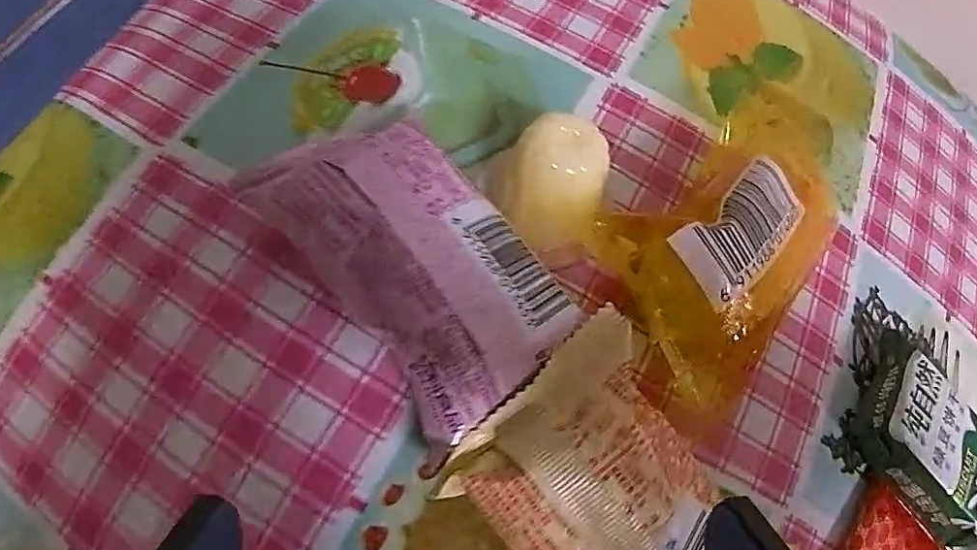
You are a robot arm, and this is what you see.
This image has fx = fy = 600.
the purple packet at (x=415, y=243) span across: 4.7 cm
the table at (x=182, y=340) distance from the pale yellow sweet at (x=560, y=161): 12.1 cm
